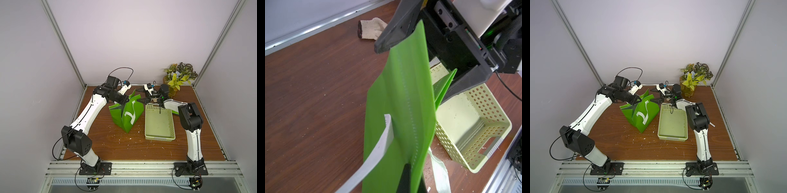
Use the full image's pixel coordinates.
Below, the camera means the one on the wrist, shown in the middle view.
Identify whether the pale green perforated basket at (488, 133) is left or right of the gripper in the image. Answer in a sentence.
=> For alignment with the pale green perforated basket at (488, 133), the direction of travel is right.
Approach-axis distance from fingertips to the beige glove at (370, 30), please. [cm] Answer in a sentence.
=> Depth-wise, along the approach, the beige glove at (370, 30) lies in front of the fingers by 37.9 centimetres.
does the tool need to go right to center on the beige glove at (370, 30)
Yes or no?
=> no
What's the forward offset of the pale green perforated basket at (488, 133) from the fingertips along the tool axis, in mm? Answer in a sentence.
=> Measured along the approach axis, the fingertips are short of the pale green perforated basket at (488, 133) by 228 millimetres.
